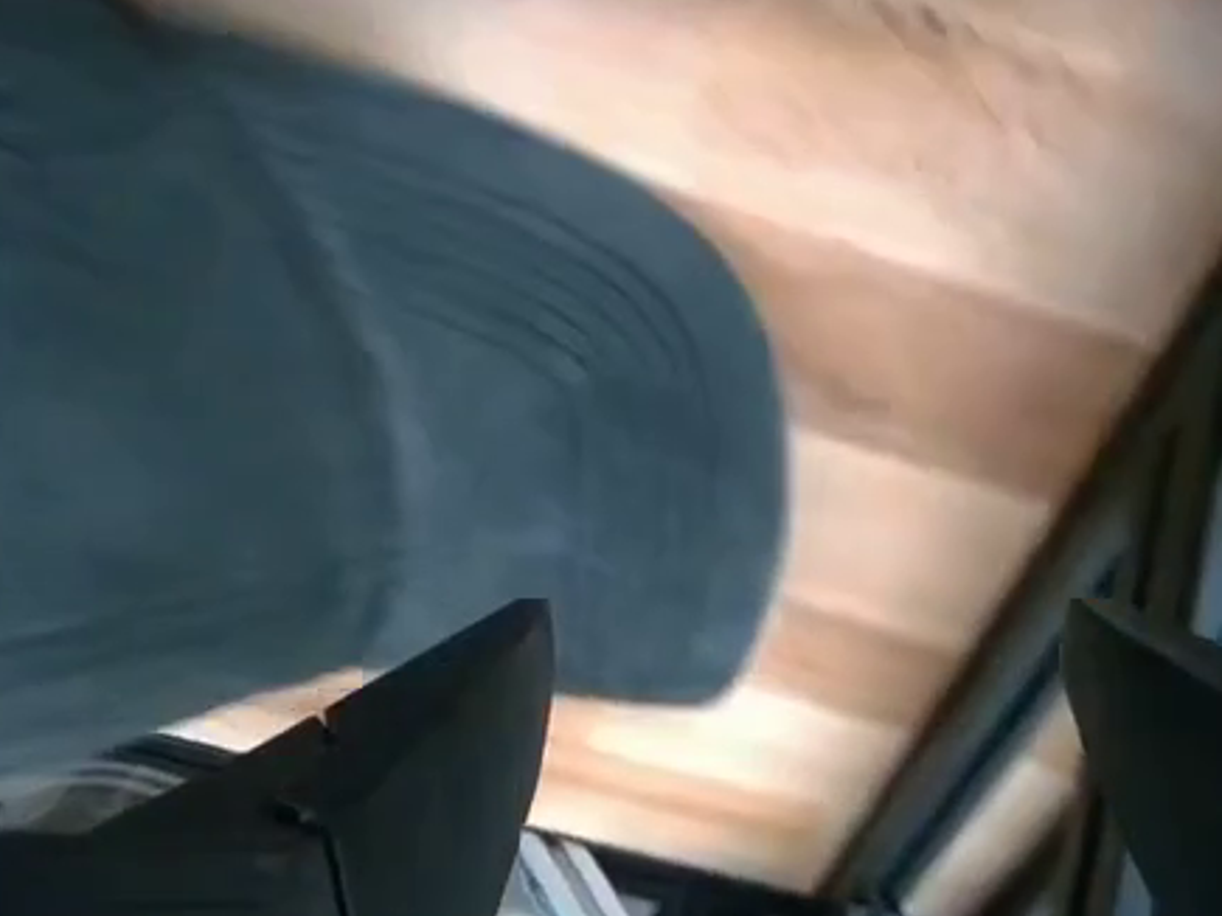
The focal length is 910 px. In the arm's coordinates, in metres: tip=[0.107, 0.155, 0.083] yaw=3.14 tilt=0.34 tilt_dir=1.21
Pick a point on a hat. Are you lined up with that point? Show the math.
Hat: pixel (301, 380)
Spot straight below the gripper: (851, 258)
Gap right in the picture ≈ -0.120 m
Gap up in the picture ≈ -0.028 m
Picture right, in the arm's axes = (cos(yaw), sin(yaw)) = (cos(3.14), sin(3.14)) = (-1.000, 0.002)
Picture up, in the arm's axes = (-sin(yaw), cos(yaw)) = (-0.002, -1.000)
Move = gap right · picture right + gap up · picture up = -0.120 · (-1.000, 0.002) + (-0.028) · (-0.002, -1.000) = (0.120, 0.028) m
Target = tip + move = (0.107, 0.155) + (0.120, 0.028) = (0.227, 0.183) m
Length of the move = √(0.120² + 0.028²) = 0.123 m
Lined up (within 0.02 m)? 0.123 ≥ 0.02, so no
